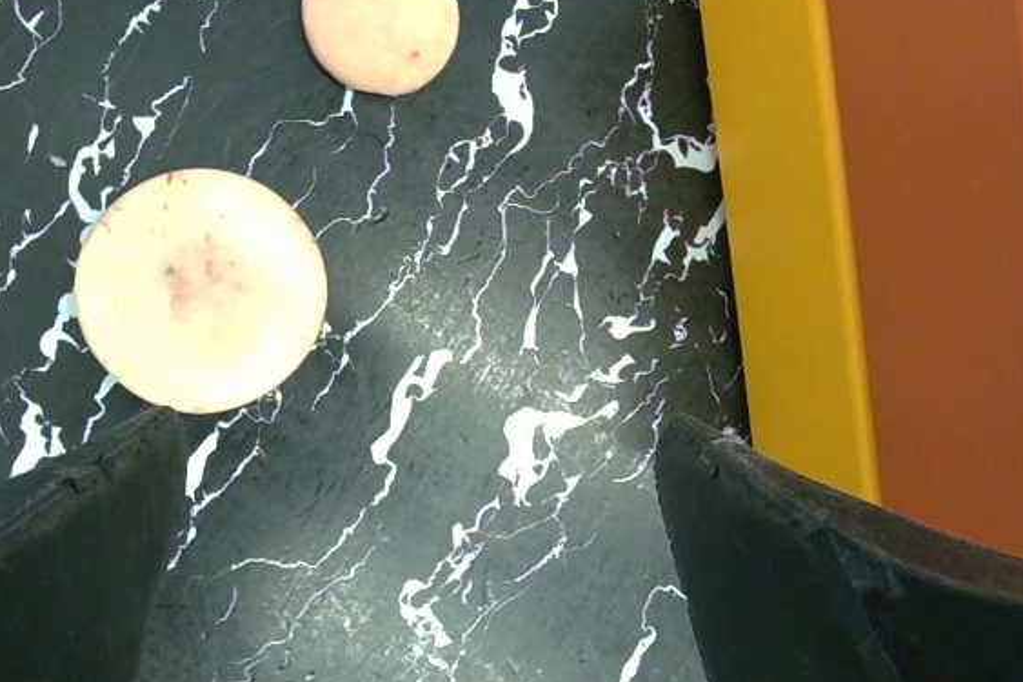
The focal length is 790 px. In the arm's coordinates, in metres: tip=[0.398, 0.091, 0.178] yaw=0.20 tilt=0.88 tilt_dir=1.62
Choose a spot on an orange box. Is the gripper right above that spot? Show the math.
Orange box: pixel (983, 217)
Spot straight below the gripper: (348, 375)
Error right in the image ≈ 0.154 m
Error up in the image ≈ 0.048 m
Image right, in the arm's axes = (cos(yaw), sin(yaw)) = (cos(0.20), sin(0.20)) = (0.980, 0.199)
Image up, in the arm's axes = (-sin(yaw), cos(yaw)) = (-0.199, 0.980)
Move = error right · image right + error up · image up = 0.154 · (0.980, 0.199) + 0.048 · (-0.199, 0.980) = (0.141, 0.078) m
Target = tip + move = (0.398, 0.091) + (0.141, 0.078) = (0.539, 0.169) m
Distance to move = √(0.141² + 0.078²) = 0.161 m
Lined up (within 0.02 m)? 0.161 ≥ 0.02, so no
